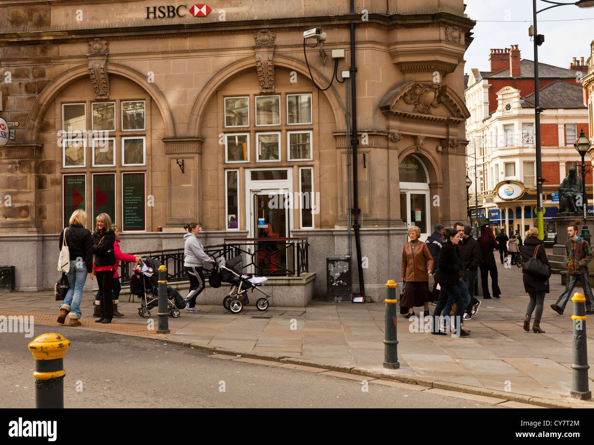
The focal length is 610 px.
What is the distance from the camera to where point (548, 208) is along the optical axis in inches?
2326

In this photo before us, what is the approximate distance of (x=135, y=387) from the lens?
6868mm

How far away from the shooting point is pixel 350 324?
11.8 m

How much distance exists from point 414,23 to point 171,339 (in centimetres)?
1036

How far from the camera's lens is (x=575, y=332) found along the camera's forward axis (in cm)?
670

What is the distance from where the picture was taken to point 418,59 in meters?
15.8

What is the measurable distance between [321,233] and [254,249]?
1.72m

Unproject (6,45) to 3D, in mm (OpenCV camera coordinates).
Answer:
(-7955, -4841, 16752)

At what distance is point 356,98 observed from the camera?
50.6 feet

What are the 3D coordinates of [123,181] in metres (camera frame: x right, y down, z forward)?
(-4.69, -1.10, 16.50)

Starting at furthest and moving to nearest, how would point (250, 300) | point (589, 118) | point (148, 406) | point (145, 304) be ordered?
point (589, 118) → point (250, 300) → point (145, 304) → point (148, 406)

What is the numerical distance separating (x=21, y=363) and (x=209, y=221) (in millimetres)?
8467

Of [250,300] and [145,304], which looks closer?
[145,304]

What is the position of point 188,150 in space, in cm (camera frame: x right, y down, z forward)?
(-281, -187, 1592)

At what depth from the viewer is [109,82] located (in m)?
16.5

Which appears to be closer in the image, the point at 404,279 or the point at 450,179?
the point at 404,279

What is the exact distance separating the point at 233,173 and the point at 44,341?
12438mm

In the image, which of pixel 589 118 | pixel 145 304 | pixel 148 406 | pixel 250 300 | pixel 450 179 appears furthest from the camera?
pixel 589 118

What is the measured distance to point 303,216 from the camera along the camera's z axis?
1591 cm

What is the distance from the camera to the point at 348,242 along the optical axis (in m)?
15.0

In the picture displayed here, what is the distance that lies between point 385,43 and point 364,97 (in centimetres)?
164

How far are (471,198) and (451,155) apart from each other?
207 feet

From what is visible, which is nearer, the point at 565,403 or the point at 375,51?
the point at 565,403
